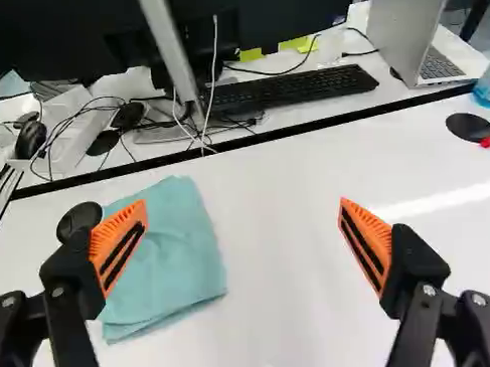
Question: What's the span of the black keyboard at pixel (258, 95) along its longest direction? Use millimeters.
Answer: 402 millimeters

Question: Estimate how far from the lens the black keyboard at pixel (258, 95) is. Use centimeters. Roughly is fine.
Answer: 61 centimeters

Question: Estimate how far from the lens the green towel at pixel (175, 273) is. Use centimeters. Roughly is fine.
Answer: 36 centimeters

